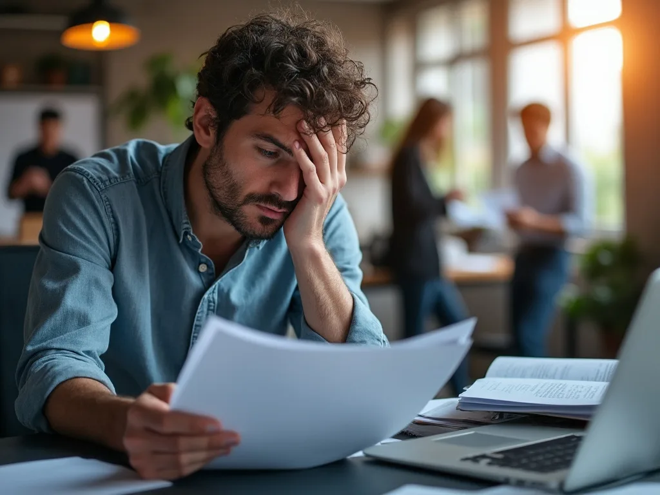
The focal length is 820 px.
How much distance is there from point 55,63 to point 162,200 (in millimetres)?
5990

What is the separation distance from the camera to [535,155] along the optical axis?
13.5 ft

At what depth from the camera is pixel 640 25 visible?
13.7ft

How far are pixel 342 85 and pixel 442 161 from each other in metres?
5.94

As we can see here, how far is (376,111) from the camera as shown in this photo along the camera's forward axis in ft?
5.34

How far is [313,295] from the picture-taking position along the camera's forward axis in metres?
1.30

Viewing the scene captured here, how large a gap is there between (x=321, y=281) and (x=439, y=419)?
33cm

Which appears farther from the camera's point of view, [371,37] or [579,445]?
[371,37]

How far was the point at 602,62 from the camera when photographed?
5160 millimetres

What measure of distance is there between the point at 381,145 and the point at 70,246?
6.49 m

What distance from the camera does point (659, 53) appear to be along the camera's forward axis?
4.04 meters

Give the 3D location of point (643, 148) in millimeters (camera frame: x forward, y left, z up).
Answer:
(4270, -1638, 517)

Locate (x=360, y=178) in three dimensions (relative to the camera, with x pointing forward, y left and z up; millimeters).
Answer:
(7902, -296, 670)

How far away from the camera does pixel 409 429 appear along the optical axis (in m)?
1.05

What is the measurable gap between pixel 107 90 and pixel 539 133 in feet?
14.3

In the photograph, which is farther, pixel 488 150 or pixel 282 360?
pixel 488 150

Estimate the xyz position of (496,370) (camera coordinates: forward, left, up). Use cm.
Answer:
(123, -25, -19)

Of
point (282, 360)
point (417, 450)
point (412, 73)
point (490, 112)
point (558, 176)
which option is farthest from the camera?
point (412, 73)

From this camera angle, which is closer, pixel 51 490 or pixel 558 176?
pixel 51 490

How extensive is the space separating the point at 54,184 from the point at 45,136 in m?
4.84

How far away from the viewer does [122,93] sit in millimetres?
7191

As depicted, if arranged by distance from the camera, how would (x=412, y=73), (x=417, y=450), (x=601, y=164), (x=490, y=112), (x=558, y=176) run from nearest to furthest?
(x=417, y=450) < (x=558, y=176) < (x=601, y=164) < (x=490, y=112) < (x=412, y=73)

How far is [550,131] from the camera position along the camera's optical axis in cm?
564
